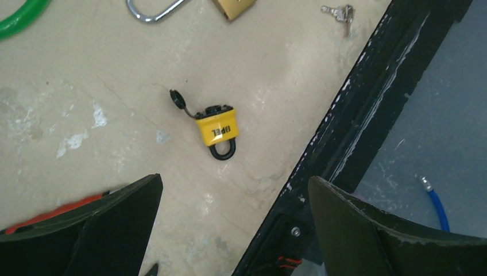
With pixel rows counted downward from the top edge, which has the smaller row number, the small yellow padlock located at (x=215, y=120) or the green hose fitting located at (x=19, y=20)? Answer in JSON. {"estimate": "the green hose fitting"}
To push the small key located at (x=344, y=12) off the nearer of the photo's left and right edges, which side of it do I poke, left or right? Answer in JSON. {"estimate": "left"}
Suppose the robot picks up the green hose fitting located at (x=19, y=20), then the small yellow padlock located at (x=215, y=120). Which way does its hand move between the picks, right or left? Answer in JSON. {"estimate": "right"}
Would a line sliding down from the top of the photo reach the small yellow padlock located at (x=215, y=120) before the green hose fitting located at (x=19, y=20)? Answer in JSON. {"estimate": "no"}
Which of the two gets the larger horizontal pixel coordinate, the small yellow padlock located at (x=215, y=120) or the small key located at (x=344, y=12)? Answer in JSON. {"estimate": "the small key"}
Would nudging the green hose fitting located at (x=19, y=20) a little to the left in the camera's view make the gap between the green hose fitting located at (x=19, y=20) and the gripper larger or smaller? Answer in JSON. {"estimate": "larger"}
